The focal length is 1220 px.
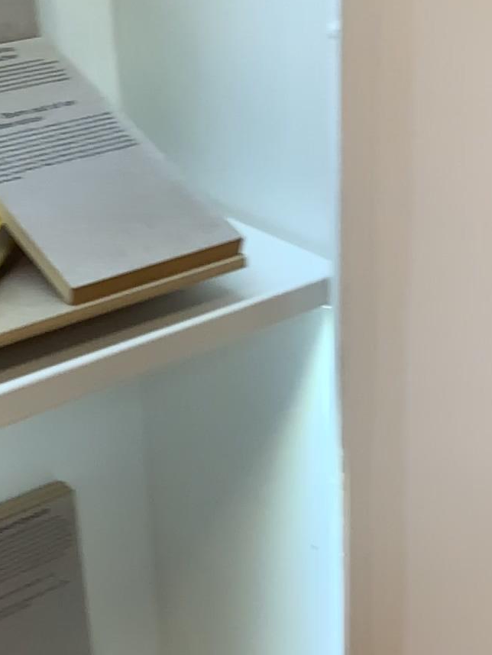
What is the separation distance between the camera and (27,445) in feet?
4.12

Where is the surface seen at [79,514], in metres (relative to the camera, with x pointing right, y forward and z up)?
(-0.18, 1.34, -0.20)

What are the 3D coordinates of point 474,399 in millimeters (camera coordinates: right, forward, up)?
(199, 1069, -63)

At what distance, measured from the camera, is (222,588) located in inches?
52.1

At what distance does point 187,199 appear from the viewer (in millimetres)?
924

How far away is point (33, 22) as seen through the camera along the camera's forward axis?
112 cm

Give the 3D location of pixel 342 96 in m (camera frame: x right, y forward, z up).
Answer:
(0.07, 0.88, 0.17)

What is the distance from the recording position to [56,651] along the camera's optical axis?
4.50 feet

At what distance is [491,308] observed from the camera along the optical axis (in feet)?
3.39

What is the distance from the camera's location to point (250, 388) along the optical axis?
116 centimetres

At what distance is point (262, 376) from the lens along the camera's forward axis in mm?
1138

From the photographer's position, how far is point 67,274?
2.79ft
